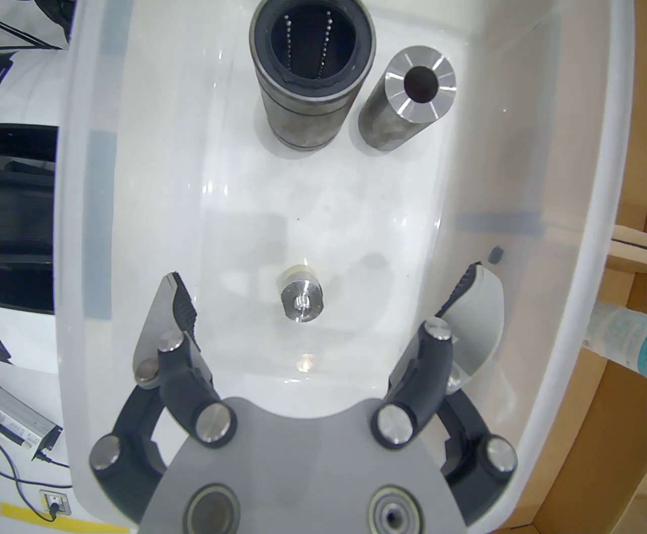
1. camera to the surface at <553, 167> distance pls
10.1 centimeters from the camera.
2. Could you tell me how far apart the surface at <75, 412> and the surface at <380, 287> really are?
Roughly 17.6 centimeters in a straight line.
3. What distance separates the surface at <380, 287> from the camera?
That's 18.4 centimeters.
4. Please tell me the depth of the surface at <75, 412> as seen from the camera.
Somewhere near 8.3 centimeters.
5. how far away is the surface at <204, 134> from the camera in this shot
Approximately 15.7 centimeters.
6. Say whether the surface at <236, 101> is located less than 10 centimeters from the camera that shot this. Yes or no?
No.
